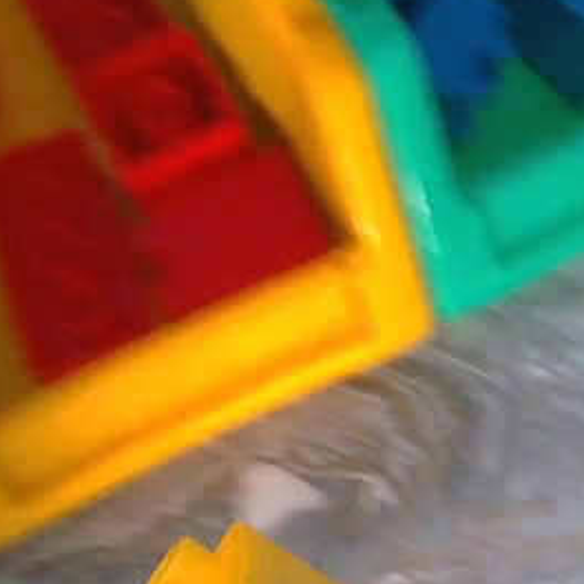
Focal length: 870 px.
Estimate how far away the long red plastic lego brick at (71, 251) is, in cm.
22.6
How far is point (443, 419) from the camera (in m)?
0.229
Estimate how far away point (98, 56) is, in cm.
24.1
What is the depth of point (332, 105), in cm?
17.1
